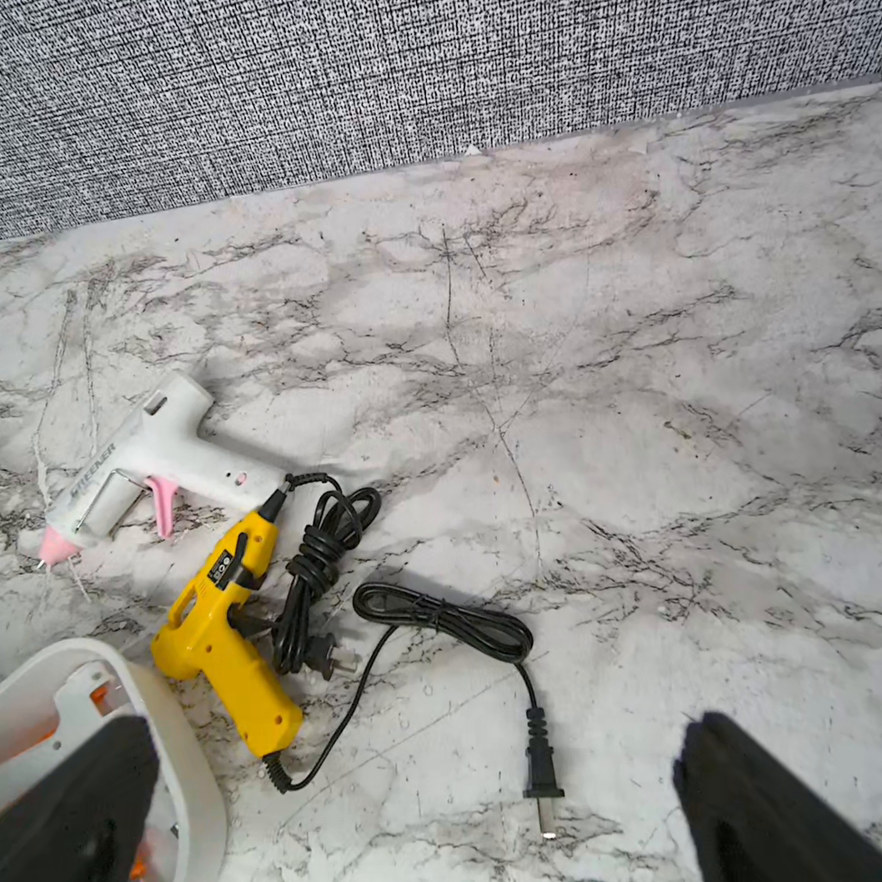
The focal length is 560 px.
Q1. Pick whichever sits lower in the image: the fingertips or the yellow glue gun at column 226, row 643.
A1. The fingertips.

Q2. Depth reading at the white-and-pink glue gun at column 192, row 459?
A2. About 41.2 cm.

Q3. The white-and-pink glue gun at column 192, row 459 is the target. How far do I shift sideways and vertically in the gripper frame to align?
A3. 16.8 cm to the left, then 11.1 cm down.

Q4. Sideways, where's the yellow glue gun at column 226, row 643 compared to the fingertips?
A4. 12.2 cm to the left.

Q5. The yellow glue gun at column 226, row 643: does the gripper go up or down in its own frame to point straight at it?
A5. Down.

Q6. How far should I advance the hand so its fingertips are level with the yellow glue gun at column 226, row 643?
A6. About 19.7 cm.

